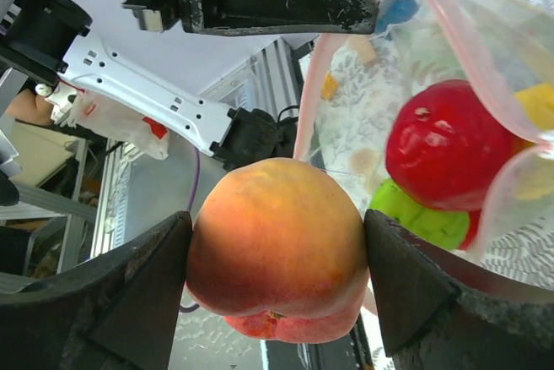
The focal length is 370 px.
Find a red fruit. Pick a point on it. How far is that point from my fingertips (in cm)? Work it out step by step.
Where the fingertips would meet: at (278, 216), depth ~ 14.9 cm
Red fruit: at (449, 146), depth ~ 18.1 cm
Ahead = object depth - fingertip depth = 18.1 - 14.9 = 3.2 cm
Right of the fingertips ~ 8.5 cm
Down from the fingertips ~ -3.1 cm
Distance = sqrt(ahead**2 + right**2 + down**2) = sqrt(3.2**2 + 8.5**2 + (-3.1)**2) = 9.6 cm
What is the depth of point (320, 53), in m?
0.186
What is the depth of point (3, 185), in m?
0.527
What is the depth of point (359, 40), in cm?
58.2
